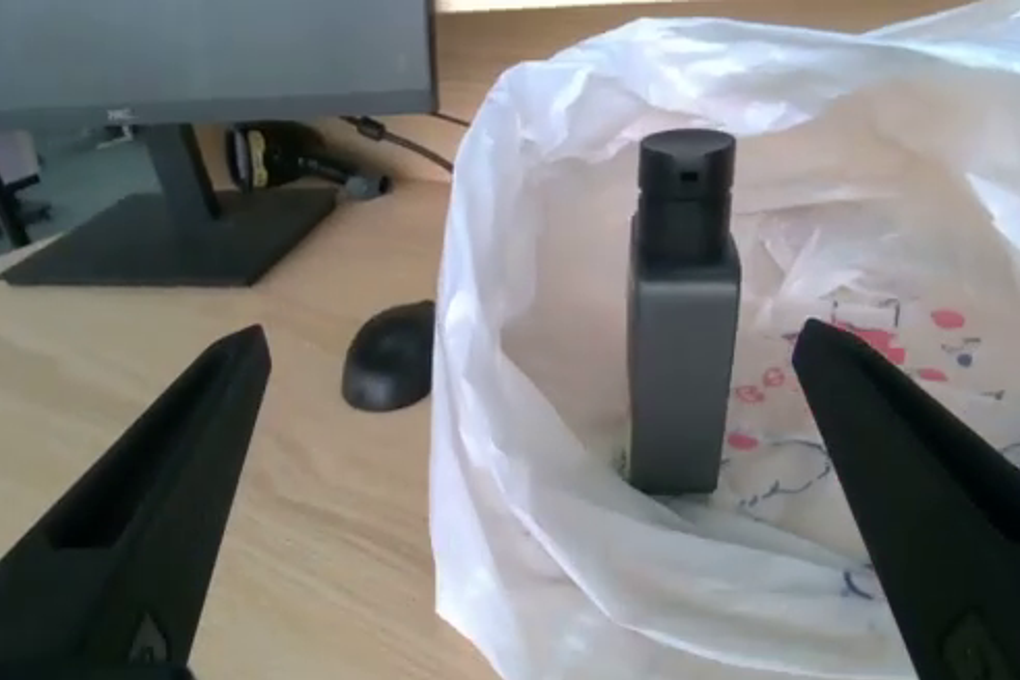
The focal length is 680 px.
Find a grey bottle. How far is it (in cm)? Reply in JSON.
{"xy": [681, 312], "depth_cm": 23.6}
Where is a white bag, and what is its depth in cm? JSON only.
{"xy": [531, 415], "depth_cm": 24.6}
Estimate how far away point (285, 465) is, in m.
0.33
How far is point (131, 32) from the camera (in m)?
0.51
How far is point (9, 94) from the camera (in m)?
0.54
